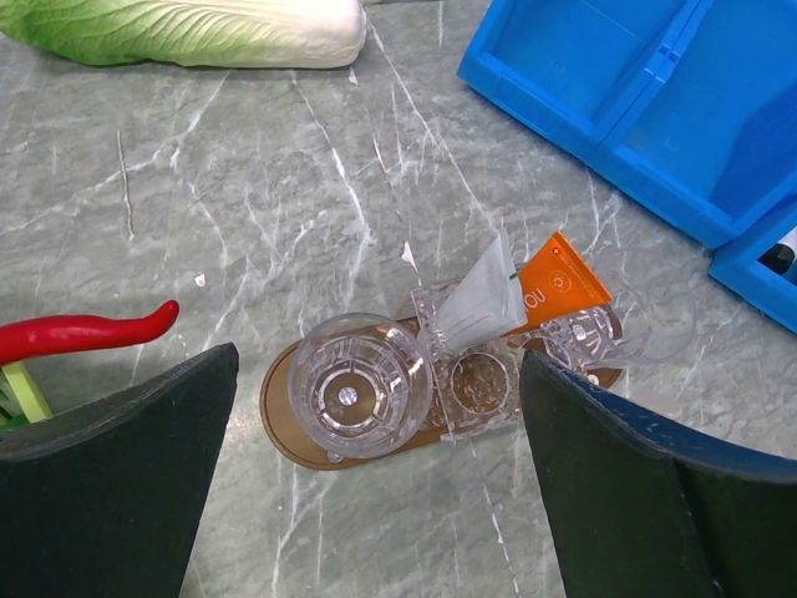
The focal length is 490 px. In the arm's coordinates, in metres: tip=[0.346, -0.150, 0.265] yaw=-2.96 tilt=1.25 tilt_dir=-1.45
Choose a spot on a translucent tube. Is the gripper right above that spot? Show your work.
Translucent tube: pixel (486, 293)
Spot straight below the gripper: (332, 430)
Offset right in the picture ≈ 0.068 m
Offset up in the picture ≈ 0.060 m
Picture right, in the arm's axes = (cos(yaw), sin(yaw)) = (cos(-2.96), sin(-2.96)) = (-0.984, -0.181)
Picture up, in the arm's axes = (-sin(yaw), cos(yaw)) = (0.181, -0.984)
Move = offset right × picture right + offset up × picture up = 0.068 × (-0.984, -0.181) + 0.060 × (0.181, -0.984) = (-0.056, -0.071) m
New position = tip + move = (0.346, -0.150) + (-0.056, -0.071) = (0.290, -0.221) m
Distance to move = √((-0.056)² + (-0.071)²) = 0.090 m
Lined up (within 0.02 m)? 0.090 ≥ 0.02, so no
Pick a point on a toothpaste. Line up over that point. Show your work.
Toothpaste: pixel (567, 280)
Spot straight below the gripper: (332, 430)
Offset right in the picture ≈ 0.116 m
Offset up in the picture ≈ 0.071 m
Picture right, in the arm's axes = (cos(yaw), sin(yaw)) = (cos(-2.96), sin(-2.96)) = (-0.984, -0.181)
Picture up, in the arm's axes = (-sin(yaw), cos(yaw)) = (0.181, -0.984)
Move = offset right × picture right + offset up × picture up = 0.116 × (-0.984, -0.181) + 0.071 × (0.181, -0.984) = (-0.101, -0.091) m
New position = tip + move = (0.346, -0.150) + (-0.101, -0.091) = (0.245, -0.241) m
Distance to move = √((-0.101)² + (-0.091)²) = 0.136 m
Lined up already (within 0.02 m)? 0.136 ≥ 0.02, so no
